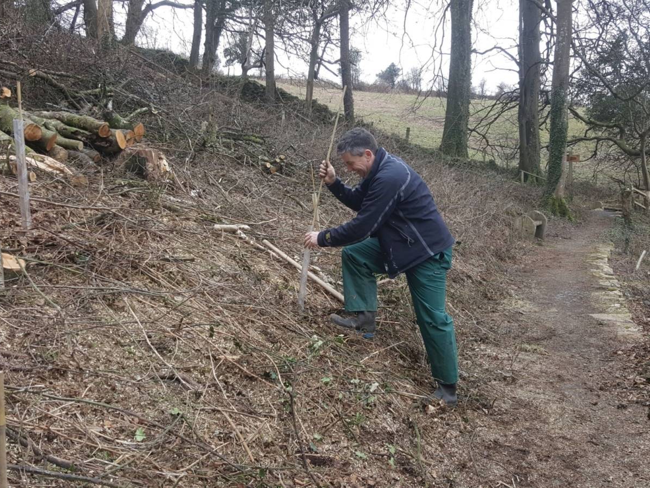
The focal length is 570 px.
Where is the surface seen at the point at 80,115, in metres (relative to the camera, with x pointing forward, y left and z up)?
(6.97, 2.96, 1.56)

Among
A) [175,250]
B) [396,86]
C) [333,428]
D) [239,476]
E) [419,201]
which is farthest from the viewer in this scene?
[396,86]

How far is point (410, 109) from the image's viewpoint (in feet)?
53.5

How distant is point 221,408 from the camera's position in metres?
3.18

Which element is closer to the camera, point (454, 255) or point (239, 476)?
point (239, 476)

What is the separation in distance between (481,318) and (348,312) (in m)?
2.38

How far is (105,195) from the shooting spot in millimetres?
5669

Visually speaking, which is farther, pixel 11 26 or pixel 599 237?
pixel 599 237

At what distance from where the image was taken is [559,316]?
6.93 m

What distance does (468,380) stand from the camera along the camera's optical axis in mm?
4698

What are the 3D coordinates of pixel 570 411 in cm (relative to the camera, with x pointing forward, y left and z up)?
(438, -191, -130)

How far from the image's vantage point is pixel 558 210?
15801 mm

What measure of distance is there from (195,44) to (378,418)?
15.3m

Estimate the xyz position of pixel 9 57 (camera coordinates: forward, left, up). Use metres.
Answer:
(8.15, 4.46, 2.64)

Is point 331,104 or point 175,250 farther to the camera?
point 331,104

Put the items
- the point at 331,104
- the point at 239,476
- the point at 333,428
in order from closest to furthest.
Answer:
the point at 239,476 → the point at 333,428 → the point at 331,104

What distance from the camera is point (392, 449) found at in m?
3.44

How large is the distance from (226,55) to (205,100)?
28.5ft

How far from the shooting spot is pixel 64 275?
4063mm

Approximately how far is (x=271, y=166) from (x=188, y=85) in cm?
331

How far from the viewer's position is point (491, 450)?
3.73 meters

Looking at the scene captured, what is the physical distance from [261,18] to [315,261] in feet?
30.8

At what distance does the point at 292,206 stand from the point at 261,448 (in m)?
5.24
